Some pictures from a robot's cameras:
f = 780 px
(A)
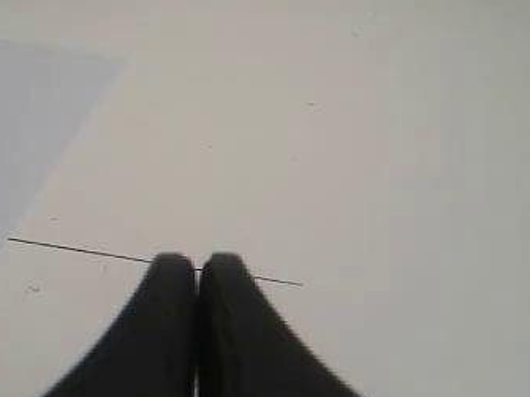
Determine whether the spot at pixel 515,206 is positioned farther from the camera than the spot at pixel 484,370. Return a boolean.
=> true
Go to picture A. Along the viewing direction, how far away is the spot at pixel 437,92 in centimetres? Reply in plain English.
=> The range from the camera to the spot at pixel 437,92 is 52.9 centimeters.
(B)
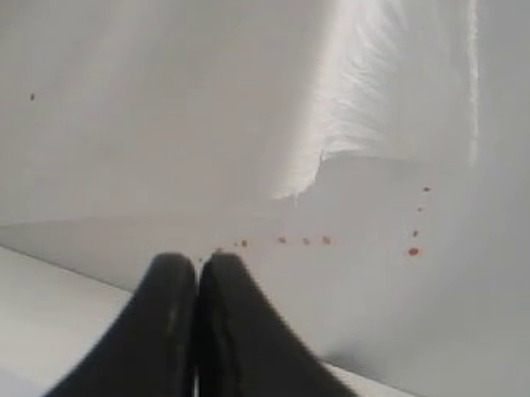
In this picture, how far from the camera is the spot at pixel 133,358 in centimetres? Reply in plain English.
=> The depth at the spot at pixel 133,358 is 8.4 centimeters.
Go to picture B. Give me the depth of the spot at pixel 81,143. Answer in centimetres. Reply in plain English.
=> In camera coordinates, the spot at pixel 81,143 has a depth of 80.9 centimeters.
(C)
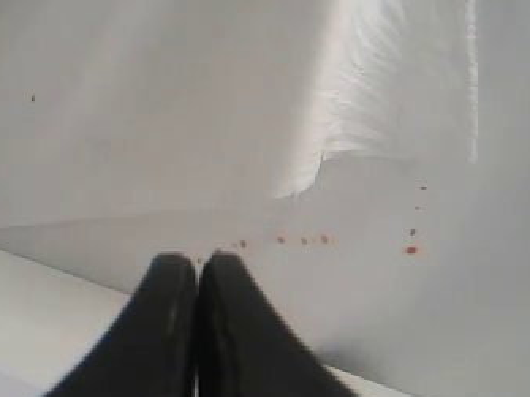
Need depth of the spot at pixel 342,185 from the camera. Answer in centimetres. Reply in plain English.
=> From where the picture was taken, the spot at pixel 342,185 is about 74.8 centimeters away.
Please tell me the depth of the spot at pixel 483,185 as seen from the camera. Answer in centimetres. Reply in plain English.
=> As far as I can tell, the spot at pixel 483,185 is 71.3 centimeters from the camera.
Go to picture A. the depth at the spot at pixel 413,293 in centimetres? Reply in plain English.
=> The camera's distance to the spot at pixel 413,293 comes out to 37.9 centimeters.
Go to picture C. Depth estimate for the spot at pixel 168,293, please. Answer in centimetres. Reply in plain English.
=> Relative to the camera, the spot at pixel 168,293 sits at a depth of 10.1 centimeters.
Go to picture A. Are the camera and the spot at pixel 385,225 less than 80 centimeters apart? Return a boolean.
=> true
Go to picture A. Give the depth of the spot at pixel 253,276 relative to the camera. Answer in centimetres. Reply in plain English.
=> The camera is separated from the spot at pixel 253,276 by 37.6 centimeters.
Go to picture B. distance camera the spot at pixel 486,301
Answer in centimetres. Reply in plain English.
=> Measured from the camera, the spot at pixel 486,301 is 74.2 centimeters away.
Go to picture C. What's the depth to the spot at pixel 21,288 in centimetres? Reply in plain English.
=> As far as I can tell, the spot at pixel 21,288 is 80.9 centimeters from the camera.
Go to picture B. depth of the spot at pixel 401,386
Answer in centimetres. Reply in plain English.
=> The spot at pixel 401,386 has a depth from the camera of 79.1 centimeters.
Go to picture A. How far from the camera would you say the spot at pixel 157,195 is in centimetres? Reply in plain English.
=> From where the picture was taken, the spot at pixel 157,195 is about 41.7 centimeters away.
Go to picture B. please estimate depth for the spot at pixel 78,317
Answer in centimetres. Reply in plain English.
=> Along the camera's viewing axis, the spot at pixel 78,317 is 78.0 centimeters out.
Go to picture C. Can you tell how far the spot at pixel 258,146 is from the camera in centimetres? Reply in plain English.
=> The depth of the spot at pixel 258,146 is 72.8 centimeters.
